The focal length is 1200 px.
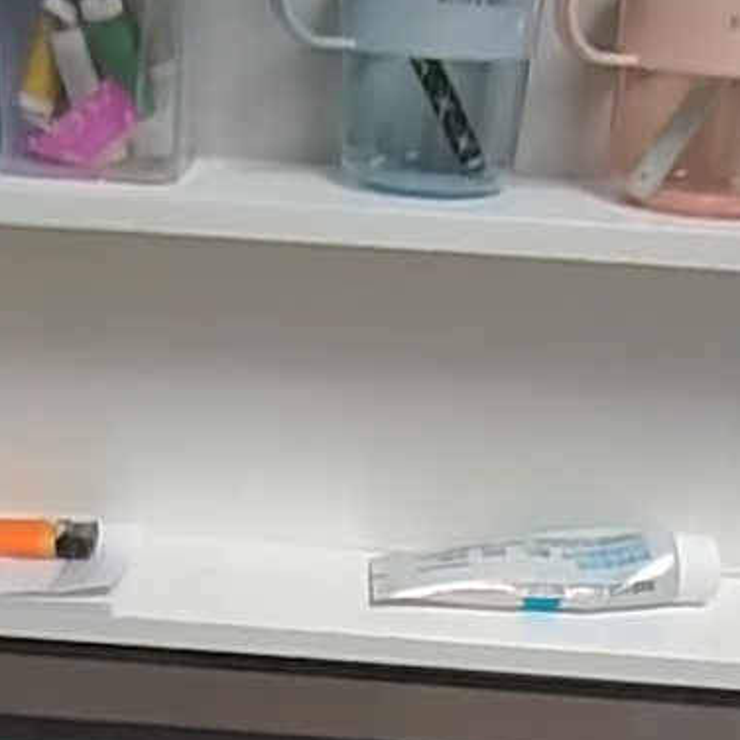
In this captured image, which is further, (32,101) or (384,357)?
(384,357)

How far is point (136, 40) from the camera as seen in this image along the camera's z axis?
0.488 meters

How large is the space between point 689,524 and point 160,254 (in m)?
0.322

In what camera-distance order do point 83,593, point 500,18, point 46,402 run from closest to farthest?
point 500,18, point 83,593, point 46,402

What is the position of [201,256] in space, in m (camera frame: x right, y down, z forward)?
(-0.093, -0.062, 0.662)

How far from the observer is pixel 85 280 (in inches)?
25.32

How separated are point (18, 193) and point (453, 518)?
0.986 feet

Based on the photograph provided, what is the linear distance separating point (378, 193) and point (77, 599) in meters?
0.230

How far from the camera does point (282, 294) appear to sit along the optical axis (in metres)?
0.674

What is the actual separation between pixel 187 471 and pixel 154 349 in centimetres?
7.1

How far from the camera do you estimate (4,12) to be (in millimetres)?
503

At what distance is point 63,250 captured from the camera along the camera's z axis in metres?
0.635

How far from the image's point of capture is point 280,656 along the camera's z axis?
22.77 inches

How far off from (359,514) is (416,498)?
0.110 ft

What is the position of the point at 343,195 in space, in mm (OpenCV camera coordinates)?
(-12, -76, 527)

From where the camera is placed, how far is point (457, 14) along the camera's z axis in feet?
1.583

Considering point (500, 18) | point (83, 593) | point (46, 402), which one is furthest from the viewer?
point (46, 402)

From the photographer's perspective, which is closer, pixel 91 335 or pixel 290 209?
pixel 290 209

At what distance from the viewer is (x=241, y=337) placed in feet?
2.208

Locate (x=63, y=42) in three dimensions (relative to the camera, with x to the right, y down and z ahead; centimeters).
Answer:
(-12.5, -13.4, 49.0)

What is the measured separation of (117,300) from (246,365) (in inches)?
3.18

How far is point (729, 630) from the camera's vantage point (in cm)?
63.3

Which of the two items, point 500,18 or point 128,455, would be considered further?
point 128,455
